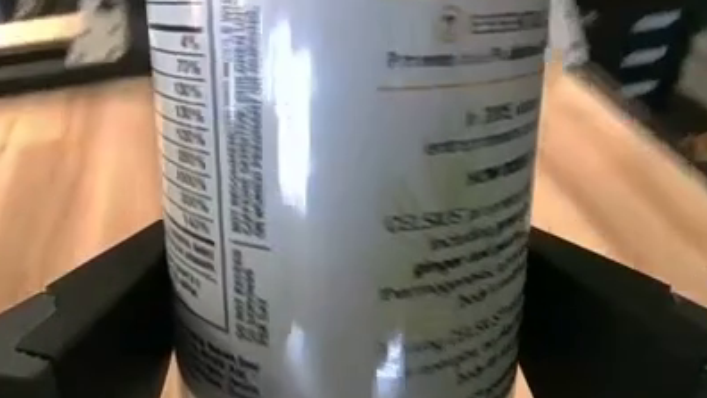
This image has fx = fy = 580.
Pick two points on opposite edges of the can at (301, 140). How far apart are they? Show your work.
Physical size ≈ 5.0 cm
Opposite edges: (161, 140), (534, 140)
Size in the image = 534 − 161 = 373 px
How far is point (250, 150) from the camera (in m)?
0.069
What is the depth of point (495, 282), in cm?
7.6
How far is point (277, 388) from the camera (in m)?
0.074
